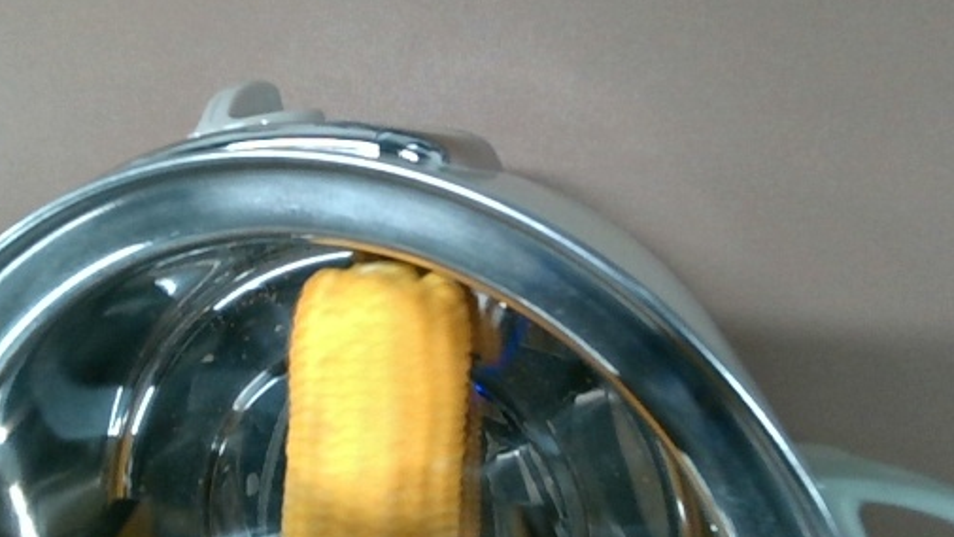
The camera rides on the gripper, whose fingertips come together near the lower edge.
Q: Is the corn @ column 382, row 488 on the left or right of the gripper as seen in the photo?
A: Confirmed: right.
